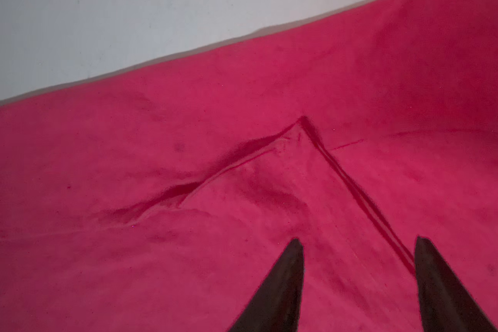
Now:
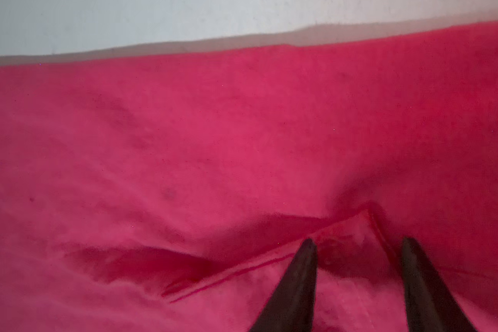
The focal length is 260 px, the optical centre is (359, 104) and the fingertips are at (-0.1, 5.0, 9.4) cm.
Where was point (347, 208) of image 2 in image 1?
[289, 124]
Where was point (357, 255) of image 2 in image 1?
[296, 148]
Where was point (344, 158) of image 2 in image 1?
[285, 94]
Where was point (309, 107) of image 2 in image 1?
[262, 70]
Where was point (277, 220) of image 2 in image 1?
[249, 143]
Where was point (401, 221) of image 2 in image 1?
[321, 123]
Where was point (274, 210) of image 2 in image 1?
[247, 138]
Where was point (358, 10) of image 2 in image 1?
[285, 15]
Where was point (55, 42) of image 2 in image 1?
[90, 69]
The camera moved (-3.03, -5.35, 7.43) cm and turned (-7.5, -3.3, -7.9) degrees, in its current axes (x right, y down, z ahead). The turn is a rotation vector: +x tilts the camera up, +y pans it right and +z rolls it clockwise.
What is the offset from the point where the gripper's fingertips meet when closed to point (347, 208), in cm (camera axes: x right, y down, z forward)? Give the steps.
In image 1: (289, 124)
Lens distortion: small
Without the rotation = (289, 124) rotated by (7.5, 3.3, 7.9) degrees = (305, 81)
Disparity in y = 81 − 208 = -127 px
Pixels from centre = 81 − 104 = -23 px
Depth = (focal length × move down − pixels from centre × move ahead) / disparity = (260 × (-5.35) − (-23) × 7.43) / (-127) = (-1391 − (-170.89)) / (-127) = -1220.11 / (-127) = 9.6 cm
Right of the camera ≈ -0.4 cm
Down from the camera ≈ 3.6 cm
Offset = (right, down, depth) − fingertips = (-0.4, 3.6, 9.6) − (-0.1, 5.0, 9.4) = (-0.3, -1.4, 0.2) cm
If I closed now, would that point be between the fingertips? maybe
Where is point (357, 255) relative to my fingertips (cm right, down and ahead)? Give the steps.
In image 1: (296, 148)
Lens distortion: small
Without the rotation = (296, 148) rotated by (7.5, 3.3, 7.9) degrees = (309, 106)
Disparity in y = 106 − 255 = -149 px
Pixels from centre = 106 − 104 = 2 px
Depth = (focal length × move down − pixels from centre × move ahead) / disparity = (260 × (-5.35) − 2 × 7.43) / (-149) = (-1391 − 14.86) / (-149) = -1405.86 / (-149) = 9.4 cm
Right of the camera ≈ -0.1 cm
Down from the camera ≈ 5.1 cm
Offset = (right, down, depth) − fingertips = (-0.1, 5.1, 9.4) − (-0.1, 5.0, 9.4) = (0.0, 0.1, 0.0) cm
If I closed now, would that point be between the fingertips? yes
